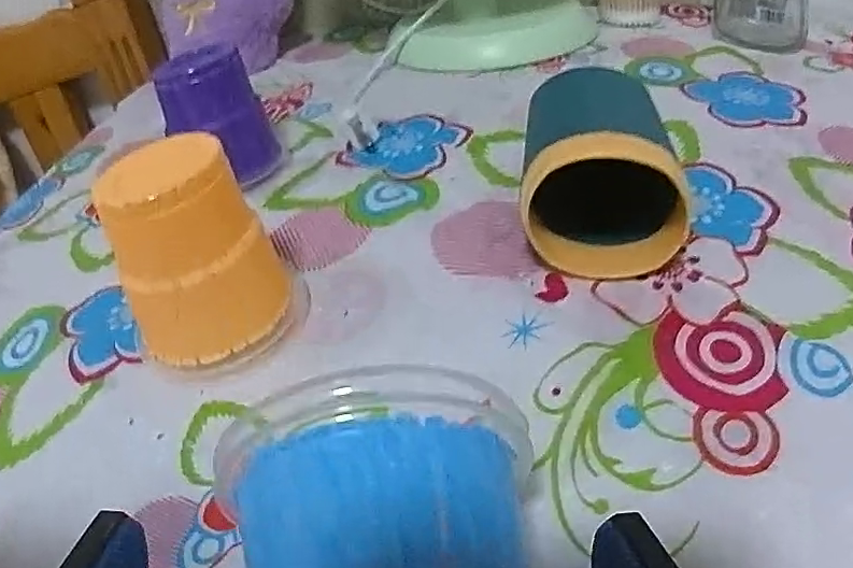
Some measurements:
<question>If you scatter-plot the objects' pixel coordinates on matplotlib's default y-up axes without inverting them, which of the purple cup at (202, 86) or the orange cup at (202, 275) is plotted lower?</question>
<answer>the purple cup</answer>
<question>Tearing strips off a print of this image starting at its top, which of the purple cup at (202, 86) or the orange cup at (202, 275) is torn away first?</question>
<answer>the purple cup</answer>
